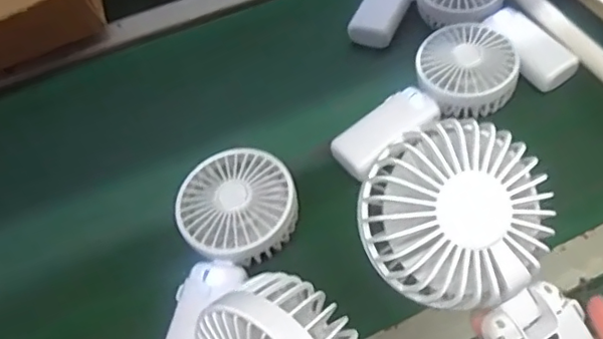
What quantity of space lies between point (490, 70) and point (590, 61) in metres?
0.096

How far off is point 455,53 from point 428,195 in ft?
0.906

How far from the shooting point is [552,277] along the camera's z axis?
1.306 feet

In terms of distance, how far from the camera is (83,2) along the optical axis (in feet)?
1.967

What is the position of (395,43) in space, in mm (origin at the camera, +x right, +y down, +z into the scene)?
(95, -125, 564)

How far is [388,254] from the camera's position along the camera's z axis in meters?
0.265

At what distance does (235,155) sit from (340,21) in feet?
0.815

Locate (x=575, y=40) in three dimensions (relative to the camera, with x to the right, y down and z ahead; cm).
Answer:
(24.8, -11.6, 49.8)

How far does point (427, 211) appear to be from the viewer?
0.249 metres

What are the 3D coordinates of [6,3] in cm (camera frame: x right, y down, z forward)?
(-29.4, -16.8, 60.9)

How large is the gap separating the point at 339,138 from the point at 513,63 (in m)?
0.162

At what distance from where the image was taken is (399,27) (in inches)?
22.66

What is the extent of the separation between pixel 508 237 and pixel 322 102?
32.7cm

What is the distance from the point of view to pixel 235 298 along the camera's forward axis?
277 mm

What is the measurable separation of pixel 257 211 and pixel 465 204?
0.211 metres

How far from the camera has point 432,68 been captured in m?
0.491

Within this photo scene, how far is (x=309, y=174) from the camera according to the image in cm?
48.0

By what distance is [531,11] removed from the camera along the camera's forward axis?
1.756 feet
